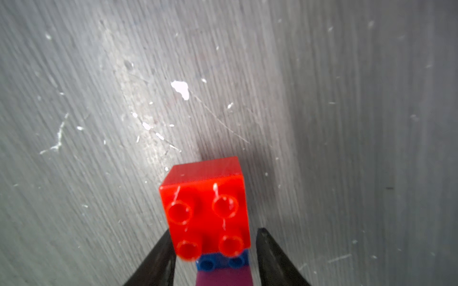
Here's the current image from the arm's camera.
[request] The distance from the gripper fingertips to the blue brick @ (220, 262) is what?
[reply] About 1.3 cm.
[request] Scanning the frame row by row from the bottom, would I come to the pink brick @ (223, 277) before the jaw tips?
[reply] Yes.
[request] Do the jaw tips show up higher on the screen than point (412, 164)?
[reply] No.
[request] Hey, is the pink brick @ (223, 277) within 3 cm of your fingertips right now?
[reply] Yes.
